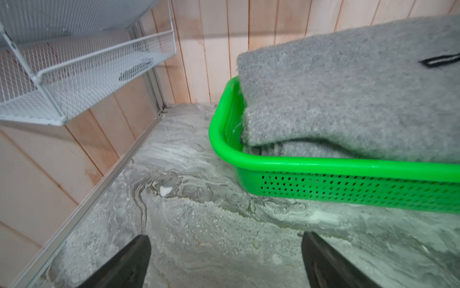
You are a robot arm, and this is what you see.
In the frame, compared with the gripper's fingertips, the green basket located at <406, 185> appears higher.
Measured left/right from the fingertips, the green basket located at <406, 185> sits 18 cm to the right.
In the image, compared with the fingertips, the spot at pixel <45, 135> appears higher.
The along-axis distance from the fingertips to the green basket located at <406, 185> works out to 6 cm.
